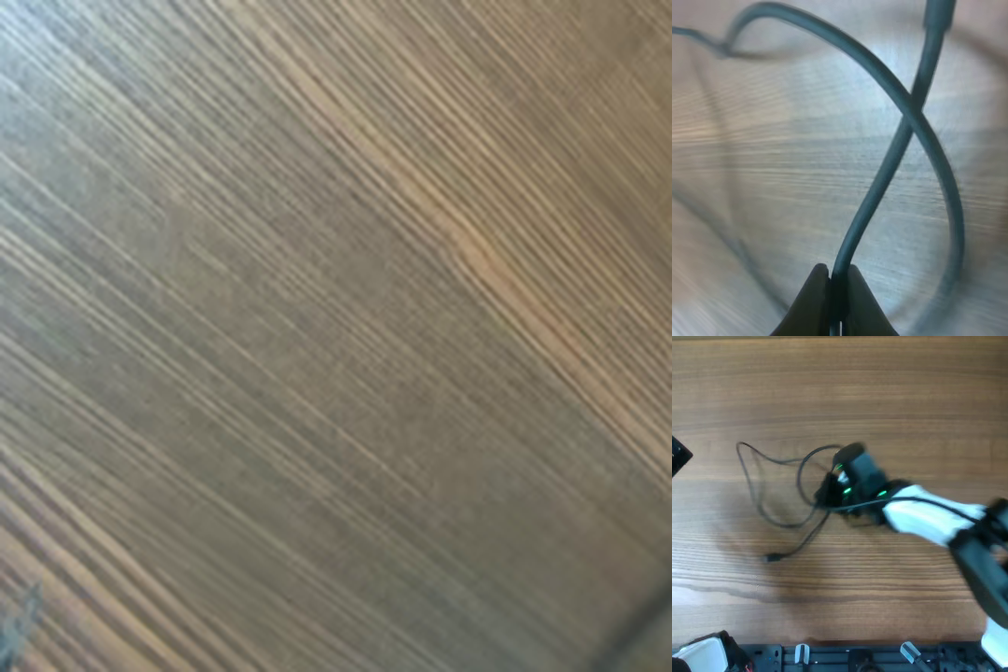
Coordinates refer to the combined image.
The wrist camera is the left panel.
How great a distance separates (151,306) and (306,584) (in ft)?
0.306

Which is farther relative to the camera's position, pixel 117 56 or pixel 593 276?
pixel 593 276

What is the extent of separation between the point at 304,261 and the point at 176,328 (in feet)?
0.133

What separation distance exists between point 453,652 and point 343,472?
6.8 centimetres

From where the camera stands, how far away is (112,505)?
0.292 meters

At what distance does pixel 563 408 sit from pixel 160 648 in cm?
13.8

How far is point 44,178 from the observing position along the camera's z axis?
0.280 metres

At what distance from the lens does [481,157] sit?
296 millimetres

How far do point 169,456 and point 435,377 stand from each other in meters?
0.080

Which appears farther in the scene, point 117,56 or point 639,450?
point 639,450

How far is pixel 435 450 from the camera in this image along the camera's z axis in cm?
30.3

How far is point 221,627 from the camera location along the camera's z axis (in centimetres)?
30.0

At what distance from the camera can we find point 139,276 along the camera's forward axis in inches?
11.27

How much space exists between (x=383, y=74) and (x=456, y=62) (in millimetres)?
23

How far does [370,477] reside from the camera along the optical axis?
0.301 m

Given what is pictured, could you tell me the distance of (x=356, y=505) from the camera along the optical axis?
30.1 centimetres

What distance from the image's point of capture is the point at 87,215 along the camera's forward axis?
0.927 feet

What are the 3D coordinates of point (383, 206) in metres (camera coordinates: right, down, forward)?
(0.015, -0.039, 0.294)

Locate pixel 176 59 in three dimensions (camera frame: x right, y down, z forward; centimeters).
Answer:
(-4.4, -7.7, 28.1)

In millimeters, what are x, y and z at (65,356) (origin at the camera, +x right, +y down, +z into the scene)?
(-73, 5, 286)

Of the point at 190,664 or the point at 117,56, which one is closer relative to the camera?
the point at 117,56
